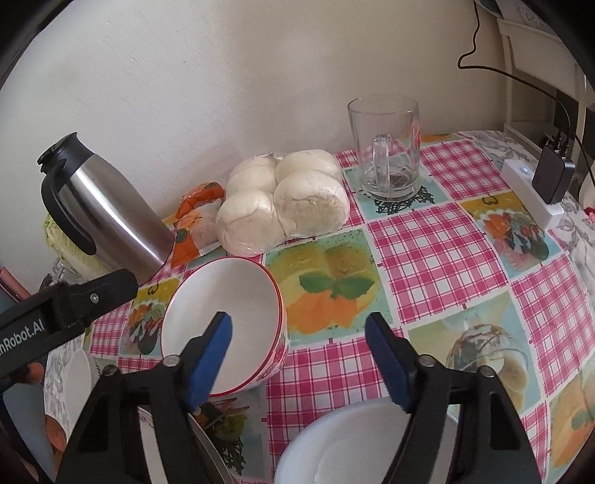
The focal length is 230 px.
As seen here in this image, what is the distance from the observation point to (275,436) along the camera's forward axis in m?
0.144

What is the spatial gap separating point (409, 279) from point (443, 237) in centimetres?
6.6

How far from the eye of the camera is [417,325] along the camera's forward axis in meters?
0.166

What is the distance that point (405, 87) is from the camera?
0.979ft

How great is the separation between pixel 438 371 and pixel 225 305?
18.3 cm

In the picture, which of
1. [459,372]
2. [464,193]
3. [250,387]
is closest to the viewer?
[459,372]

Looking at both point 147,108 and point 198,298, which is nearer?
point 198,298

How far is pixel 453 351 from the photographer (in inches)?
5.55

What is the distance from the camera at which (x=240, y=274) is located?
0.622 feet

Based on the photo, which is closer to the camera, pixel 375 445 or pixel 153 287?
pixel 375 445

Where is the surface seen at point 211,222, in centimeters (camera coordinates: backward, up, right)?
(-28.7, 4.5, -11.3)

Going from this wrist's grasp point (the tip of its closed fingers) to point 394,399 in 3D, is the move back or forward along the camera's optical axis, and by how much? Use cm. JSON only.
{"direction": "back", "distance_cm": 5.9}

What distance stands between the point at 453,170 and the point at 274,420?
0.376 metres

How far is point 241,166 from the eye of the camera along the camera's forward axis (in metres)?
0.277

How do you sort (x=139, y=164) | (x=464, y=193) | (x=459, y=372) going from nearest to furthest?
1. (x=459, y=372)
2. (x=464, y=193)
3. (x=139, y=164)

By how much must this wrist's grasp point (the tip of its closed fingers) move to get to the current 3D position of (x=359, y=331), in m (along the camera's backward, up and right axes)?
(-0.052, -0.027, 0.053)

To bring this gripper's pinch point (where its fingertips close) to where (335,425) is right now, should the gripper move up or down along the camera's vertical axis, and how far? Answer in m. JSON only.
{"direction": "down", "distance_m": 0.060}

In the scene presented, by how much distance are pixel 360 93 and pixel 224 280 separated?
374 millimetres

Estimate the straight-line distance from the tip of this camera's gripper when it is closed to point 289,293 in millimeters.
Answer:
94

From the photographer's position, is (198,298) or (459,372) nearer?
(459,372)

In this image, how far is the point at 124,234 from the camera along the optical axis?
26.7cm

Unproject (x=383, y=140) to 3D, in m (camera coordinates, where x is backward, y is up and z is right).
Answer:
(-0.182, 0.107, 0.081)

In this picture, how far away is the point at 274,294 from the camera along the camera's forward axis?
15.8cm

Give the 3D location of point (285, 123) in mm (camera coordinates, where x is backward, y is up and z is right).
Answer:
(-355, 235, -20)

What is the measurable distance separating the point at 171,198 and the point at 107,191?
209 mm

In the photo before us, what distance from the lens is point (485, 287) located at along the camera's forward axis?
15.7 cm

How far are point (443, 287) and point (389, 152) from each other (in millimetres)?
139
